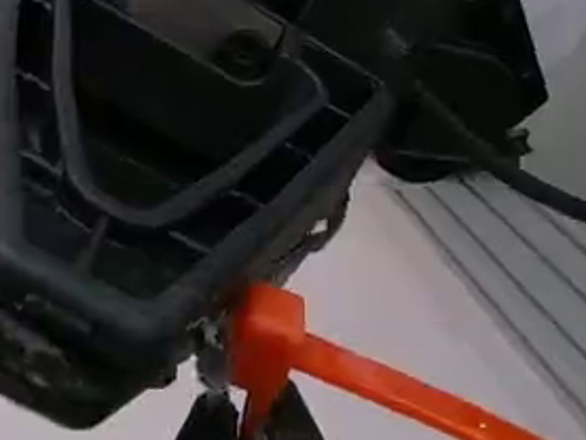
Question: How far from the camera would you say pixel (280, 96) is? Use centimeters. Number only.
Answer: 11.6

Question: Depth to pixel (77, 328), please. Use centimeters. Number only.
Answer: 5.9

Question: Could you estimate how far pixel (180, 331) is from the camera? Use centimeters. Number only.
Answer: 6.4

Question: What depth would a depth sensor at the camera report for pixel (390, 92)? Use centimeters. Number only.
Answer: 12.6

Question: In this image, which is closer: pixel (582, 172) or pixel (453, 100)?
Answer: pixel (453, 100)

Question: From where this photo was taken, how far away is pixel (409, 303)? Use centimeters. Number only.
Answer: 80.4

Question: I'm wondering how far pixel (280, 96) is from pixel (390, 92). Use centimeters. Number only.
Answer: 2.0

Question: dist pixel (180, 331) to pixel (77, 328)? Use centimeters. Number only.
Answer: 0.8

